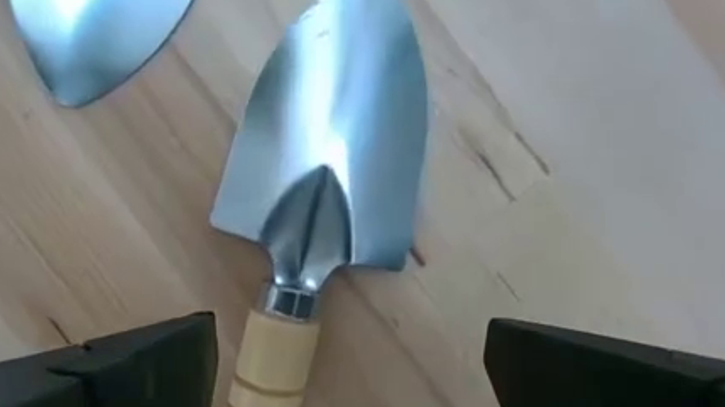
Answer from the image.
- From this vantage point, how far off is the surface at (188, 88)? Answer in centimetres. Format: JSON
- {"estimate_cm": 12.9}
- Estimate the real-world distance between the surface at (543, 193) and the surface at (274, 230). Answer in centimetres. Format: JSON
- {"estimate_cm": 6.4}
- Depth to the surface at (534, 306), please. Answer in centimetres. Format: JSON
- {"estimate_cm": 13.4}
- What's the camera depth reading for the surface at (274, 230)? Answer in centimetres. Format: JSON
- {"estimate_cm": 12.9}
